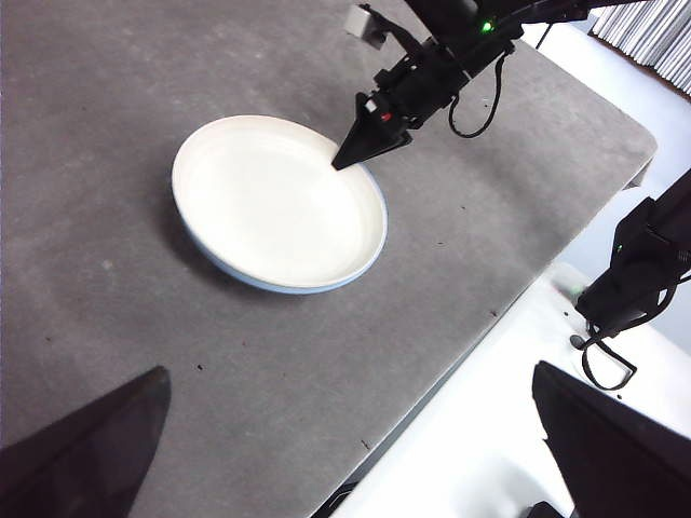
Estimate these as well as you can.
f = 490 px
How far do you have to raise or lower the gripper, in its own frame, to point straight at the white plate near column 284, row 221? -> Down by 2.8 inches.
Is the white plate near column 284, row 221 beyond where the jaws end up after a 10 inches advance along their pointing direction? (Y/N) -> Y.
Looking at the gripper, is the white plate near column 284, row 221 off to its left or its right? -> left
